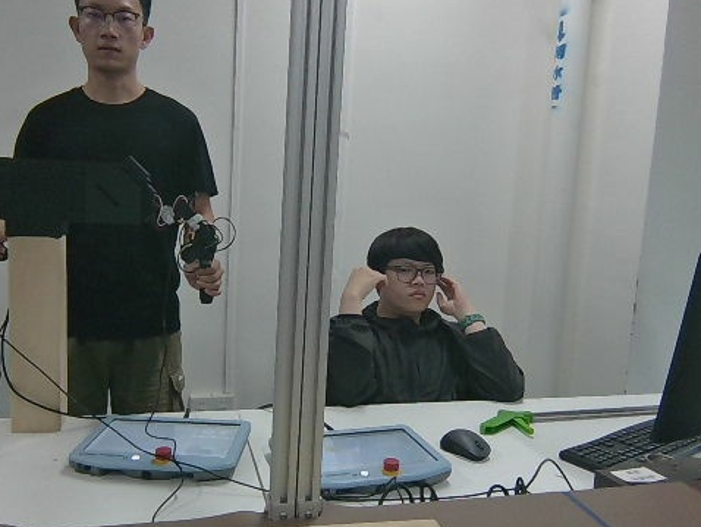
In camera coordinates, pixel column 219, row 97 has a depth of 2665 mm.
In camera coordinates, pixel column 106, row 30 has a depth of 1671 mm.
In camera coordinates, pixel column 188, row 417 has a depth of 1402 mm.
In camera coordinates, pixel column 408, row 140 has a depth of 2902 mm.
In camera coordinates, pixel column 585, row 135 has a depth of 2768 mm.
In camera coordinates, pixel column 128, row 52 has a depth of 1717 mm.
